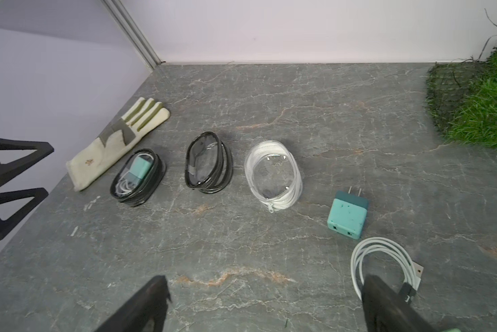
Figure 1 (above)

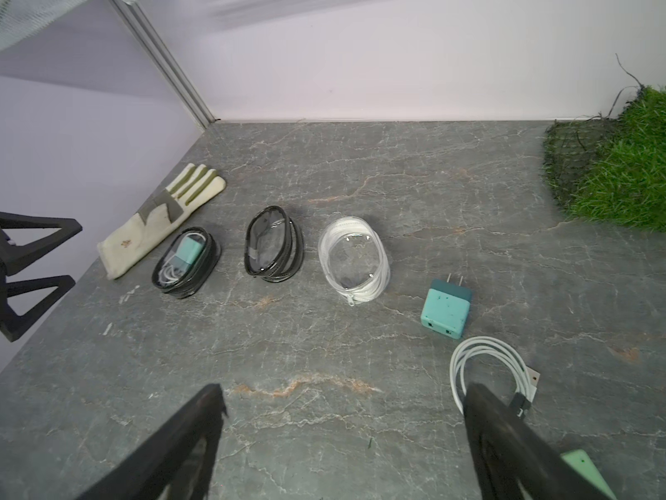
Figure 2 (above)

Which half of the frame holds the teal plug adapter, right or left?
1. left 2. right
2
